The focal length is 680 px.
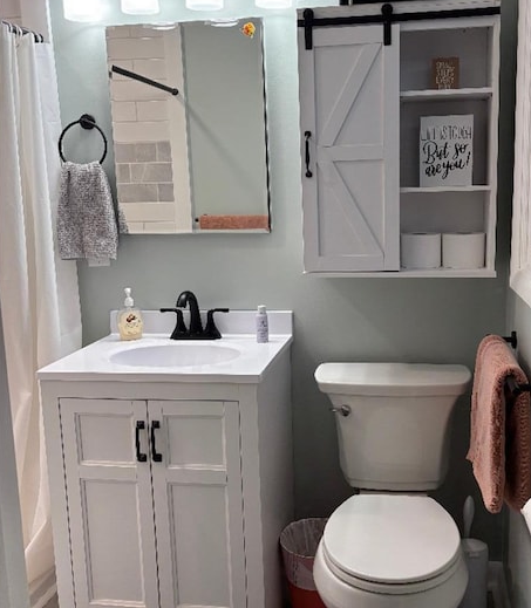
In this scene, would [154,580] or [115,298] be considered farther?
[115,298]

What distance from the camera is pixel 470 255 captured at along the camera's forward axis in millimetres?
2066

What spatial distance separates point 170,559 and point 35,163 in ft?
4.33

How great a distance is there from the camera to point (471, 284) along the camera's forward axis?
2241 millimetres

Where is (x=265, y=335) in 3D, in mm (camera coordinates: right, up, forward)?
(0, -105, 2278)

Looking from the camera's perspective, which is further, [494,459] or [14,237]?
[14,237]

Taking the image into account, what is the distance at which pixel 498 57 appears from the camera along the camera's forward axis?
6.39ft

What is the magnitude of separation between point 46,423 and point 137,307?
23.1 inches

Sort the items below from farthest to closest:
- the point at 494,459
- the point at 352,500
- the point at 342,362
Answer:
1. the point at 342,362
2. the point at 352,500
3. the point at 494,459

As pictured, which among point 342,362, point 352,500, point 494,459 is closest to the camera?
point 494,459

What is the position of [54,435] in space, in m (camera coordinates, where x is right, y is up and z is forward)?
(-0.62, -0.39, 2.04)

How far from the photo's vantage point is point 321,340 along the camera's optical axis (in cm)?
235

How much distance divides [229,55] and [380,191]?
2.27 feet

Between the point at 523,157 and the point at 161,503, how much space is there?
1428 mm

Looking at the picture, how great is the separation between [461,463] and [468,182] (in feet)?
3.13

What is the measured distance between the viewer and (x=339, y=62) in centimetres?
199

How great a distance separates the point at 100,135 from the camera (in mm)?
2389

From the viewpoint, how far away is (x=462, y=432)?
7.57ft

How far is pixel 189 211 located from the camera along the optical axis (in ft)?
7.68

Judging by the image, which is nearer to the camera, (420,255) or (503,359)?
(503,359)

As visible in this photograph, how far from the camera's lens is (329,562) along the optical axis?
1725 millimetres

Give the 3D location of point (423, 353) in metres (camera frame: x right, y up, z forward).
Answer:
(0.53, -0.17, 2.30)

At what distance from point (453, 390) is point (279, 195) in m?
0.85
